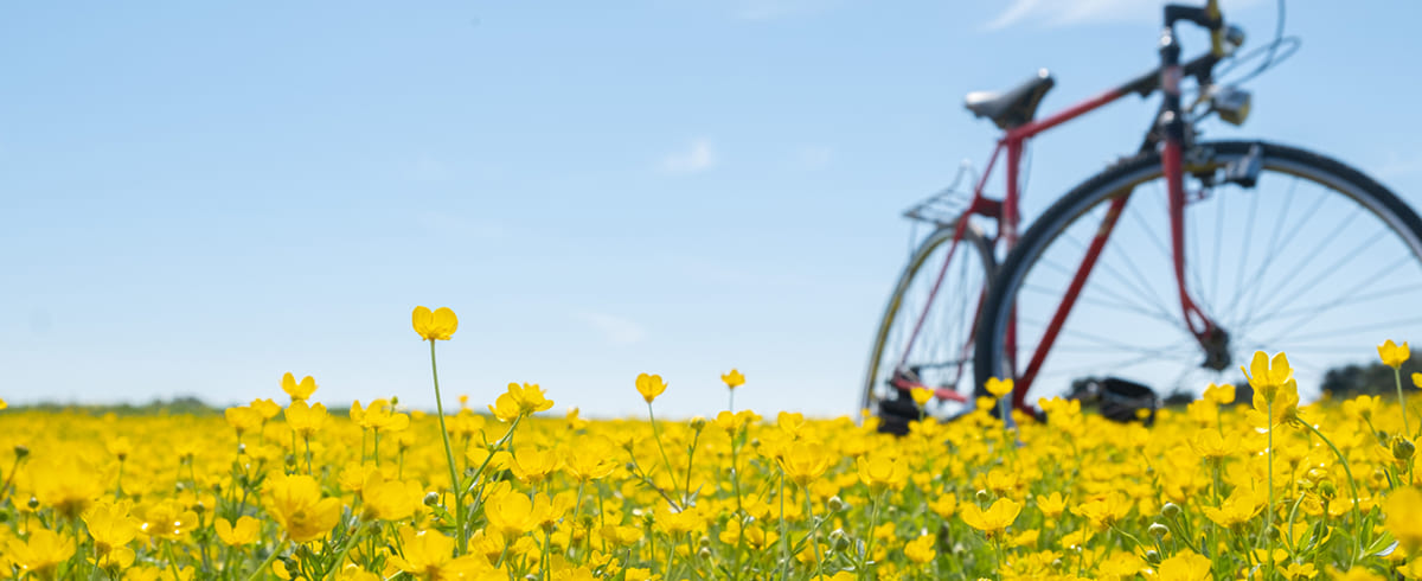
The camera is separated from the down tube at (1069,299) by 2.14 meters.
